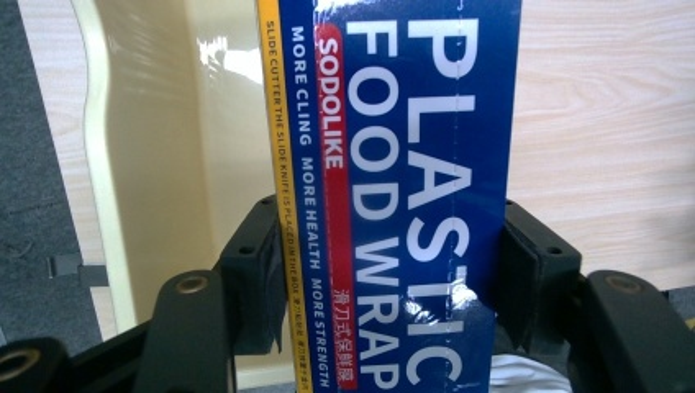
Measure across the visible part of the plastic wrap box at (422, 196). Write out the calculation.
Real size ≈ 5.2 cm
Edge pixels: (277, 196), (504, 196)
Size in the image = 504 − 277 = 227 px
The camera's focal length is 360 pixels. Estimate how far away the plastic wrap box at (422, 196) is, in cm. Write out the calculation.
Depth = focal length × real size / size in the image = 360 × 5.2 / 227 = 8.2 cm
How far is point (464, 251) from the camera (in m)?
0.086
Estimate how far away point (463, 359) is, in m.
0.093
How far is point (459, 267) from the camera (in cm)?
8.7
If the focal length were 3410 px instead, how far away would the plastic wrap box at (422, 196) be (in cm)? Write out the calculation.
Depth = focal length × real size / size in the image = 3410 × 5.2 / 227 = 78.1 cm
